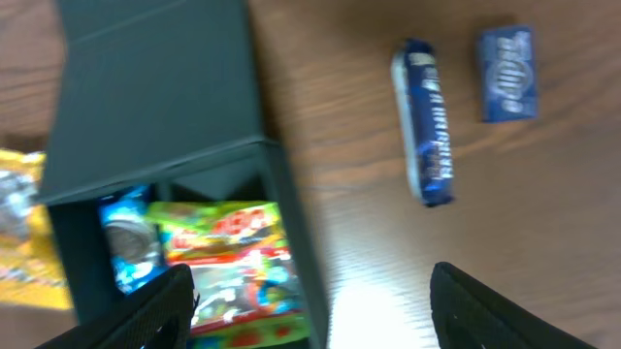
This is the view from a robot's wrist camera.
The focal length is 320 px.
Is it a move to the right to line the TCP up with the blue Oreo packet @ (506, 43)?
yep

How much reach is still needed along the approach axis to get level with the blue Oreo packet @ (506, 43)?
about 20.9 cm

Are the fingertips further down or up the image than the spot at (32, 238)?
down

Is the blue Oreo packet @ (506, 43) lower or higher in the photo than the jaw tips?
higher

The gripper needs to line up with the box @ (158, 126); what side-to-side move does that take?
left: 12.3 cm

